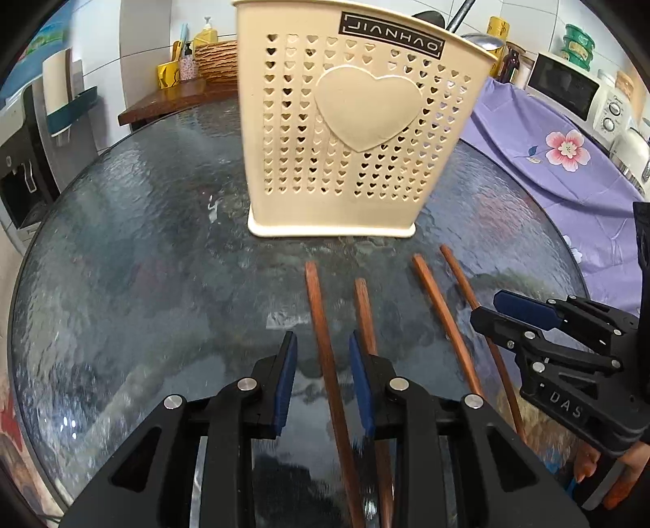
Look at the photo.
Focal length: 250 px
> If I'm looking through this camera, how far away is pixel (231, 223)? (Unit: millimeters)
184 mm
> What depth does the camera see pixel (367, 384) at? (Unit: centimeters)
7.9 cm
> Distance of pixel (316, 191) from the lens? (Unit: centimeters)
15.5 cm
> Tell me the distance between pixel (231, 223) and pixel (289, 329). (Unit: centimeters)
9.9 cm
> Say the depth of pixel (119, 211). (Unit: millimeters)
180 mm
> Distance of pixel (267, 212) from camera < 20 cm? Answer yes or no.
Yes
